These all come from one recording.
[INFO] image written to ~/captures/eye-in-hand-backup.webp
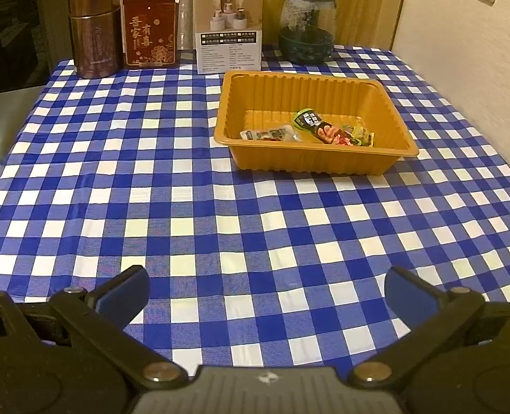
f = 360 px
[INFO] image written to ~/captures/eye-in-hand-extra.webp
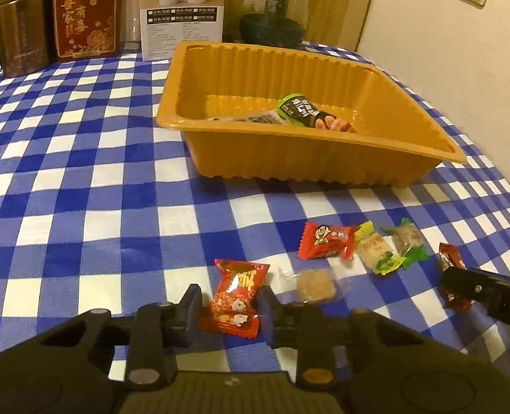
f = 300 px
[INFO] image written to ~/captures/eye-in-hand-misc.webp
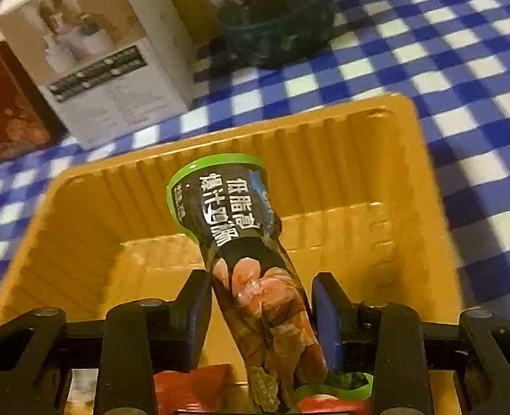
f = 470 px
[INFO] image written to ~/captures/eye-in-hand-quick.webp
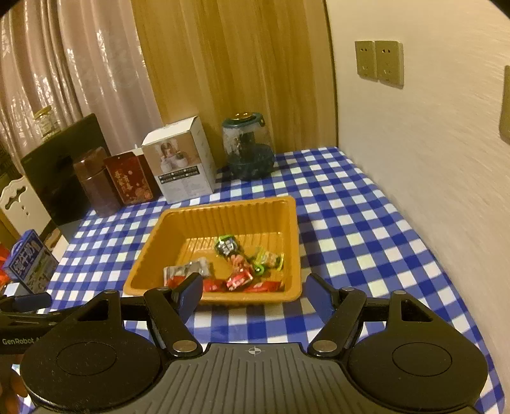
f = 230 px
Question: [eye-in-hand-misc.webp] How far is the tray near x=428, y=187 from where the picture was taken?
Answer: I'd estimate 0.221 meters.

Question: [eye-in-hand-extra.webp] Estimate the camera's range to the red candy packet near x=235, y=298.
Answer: The depth is 0.149 meters.

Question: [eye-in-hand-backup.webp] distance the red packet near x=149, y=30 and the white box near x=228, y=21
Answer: Roughly 0.164 meters.

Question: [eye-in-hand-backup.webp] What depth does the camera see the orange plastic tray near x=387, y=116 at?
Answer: That's 0.521 meters.

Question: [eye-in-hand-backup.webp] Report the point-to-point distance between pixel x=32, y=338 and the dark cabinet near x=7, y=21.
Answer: Just about 0.971 meters.

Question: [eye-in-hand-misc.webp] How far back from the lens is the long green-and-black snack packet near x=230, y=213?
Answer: About 0.162 meters.

